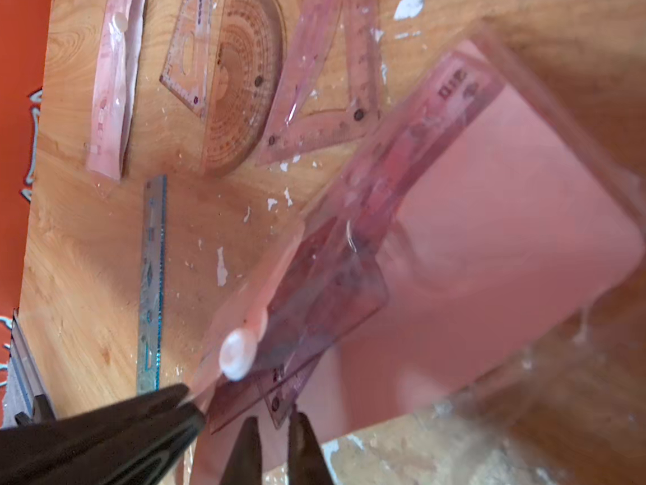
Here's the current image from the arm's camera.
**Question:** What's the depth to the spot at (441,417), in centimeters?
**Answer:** Approx. 12.5 centimeters.

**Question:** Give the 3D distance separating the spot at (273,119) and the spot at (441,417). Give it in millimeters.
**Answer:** Approx. 130 millimeters.

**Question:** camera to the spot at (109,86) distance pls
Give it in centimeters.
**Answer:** Approx. 28.6 centimeters.

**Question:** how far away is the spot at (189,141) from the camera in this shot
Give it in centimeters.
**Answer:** Approx. 22.4 centimeters.

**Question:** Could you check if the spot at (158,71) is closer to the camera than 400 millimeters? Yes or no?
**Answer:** Yes.

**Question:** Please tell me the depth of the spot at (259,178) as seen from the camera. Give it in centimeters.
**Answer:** Approx. 18.1 centimeters.

